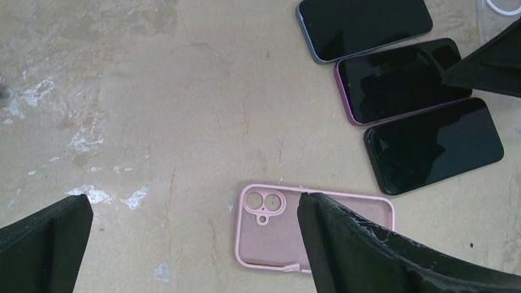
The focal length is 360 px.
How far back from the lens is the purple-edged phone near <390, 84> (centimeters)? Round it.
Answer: 37 cm
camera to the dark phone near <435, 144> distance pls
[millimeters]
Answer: 366 mm
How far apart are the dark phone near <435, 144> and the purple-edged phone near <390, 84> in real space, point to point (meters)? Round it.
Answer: 0.08 m
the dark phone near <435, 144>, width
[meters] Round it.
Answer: 0.07 m
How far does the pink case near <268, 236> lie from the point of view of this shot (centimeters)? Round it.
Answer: 34 cm
